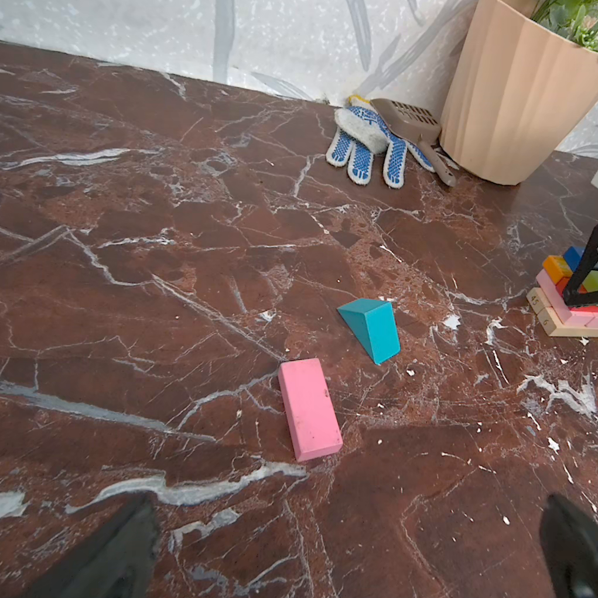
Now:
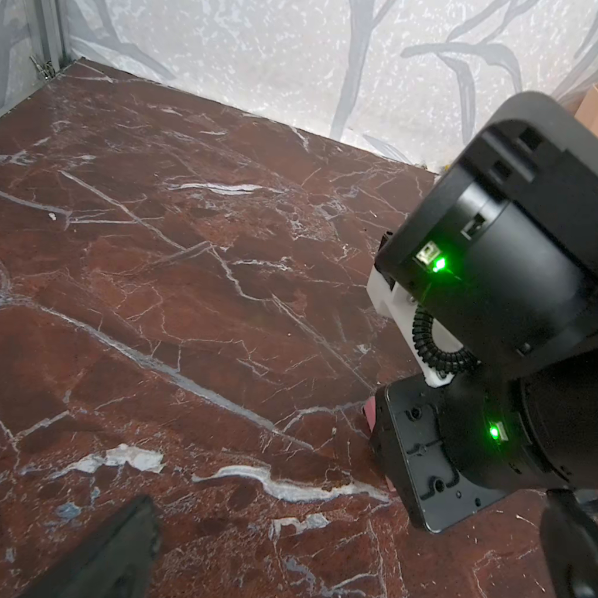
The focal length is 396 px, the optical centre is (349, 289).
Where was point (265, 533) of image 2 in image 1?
[163, 548]
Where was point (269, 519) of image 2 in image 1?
[168, 530]
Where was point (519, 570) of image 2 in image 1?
[446, 507]
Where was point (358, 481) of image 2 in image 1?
[270, 462]
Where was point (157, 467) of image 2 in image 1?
[18, 509]
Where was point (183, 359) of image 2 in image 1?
[42, 374]
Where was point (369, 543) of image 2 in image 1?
[287, 525]
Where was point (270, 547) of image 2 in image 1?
[172, 562]
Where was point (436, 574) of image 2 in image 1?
[362, 536]
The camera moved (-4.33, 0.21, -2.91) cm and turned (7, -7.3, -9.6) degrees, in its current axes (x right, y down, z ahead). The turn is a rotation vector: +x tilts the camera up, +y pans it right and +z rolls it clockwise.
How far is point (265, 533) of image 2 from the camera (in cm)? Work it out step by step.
Same point in image 1: (163, 548)
Lens distortion: small, but non-square pixels can throw off triangulation
Depth by eye: about 23.1 cm
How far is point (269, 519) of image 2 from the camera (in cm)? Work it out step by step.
Same point in image 1: (168, 530)
Lens distortion: small, but non-square pixels can throw off triangulation
Depth by eye: about 23.7 cm
